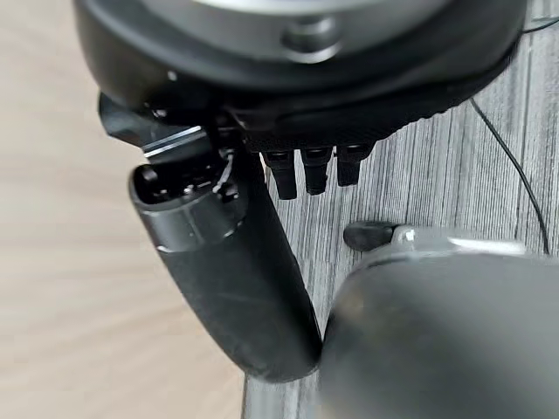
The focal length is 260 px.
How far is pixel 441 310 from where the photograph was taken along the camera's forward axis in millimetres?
66

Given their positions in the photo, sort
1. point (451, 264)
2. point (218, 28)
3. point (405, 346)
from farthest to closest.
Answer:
point (451, 264) → point (405, 346) → point (218, 28)

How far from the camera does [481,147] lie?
19.91 inches

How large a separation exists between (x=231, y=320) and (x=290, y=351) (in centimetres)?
2.6

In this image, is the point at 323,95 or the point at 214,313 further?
the point at 214,313

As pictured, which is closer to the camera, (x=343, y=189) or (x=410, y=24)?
(x=410, y=24)

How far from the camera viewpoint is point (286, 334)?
82 millimetres

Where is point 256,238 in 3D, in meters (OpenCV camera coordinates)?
(-0.006, 0.005, 0.066)

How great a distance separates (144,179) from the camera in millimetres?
63

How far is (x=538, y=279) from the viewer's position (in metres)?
0.08

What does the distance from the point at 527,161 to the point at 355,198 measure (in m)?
0.31

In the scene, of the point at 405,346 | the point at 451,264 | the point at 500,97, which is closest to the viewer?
the point at 405,346

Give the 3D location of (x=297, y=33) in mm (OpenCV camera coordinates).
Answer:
(3, -26, 38)

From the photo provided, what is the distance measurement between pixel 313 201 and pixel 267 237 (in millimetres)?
561

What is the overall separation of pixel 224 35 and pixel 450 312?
7.7 cm

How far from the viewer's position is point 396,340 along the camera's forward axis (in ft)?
0.21

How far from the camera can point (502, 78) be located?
1.639 feet

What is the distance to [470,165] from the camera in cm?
51.0

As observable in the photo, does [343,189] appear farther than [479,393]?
Yes

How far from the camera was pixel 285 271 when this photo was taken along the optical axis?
0.08 m

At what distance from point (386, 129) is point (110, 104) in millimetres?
62

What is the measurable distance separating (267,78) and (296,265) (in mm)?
59

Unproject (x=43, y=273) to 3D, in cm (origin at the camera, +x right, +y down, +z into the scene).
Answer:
(-24.0, 5.7, 27.0)
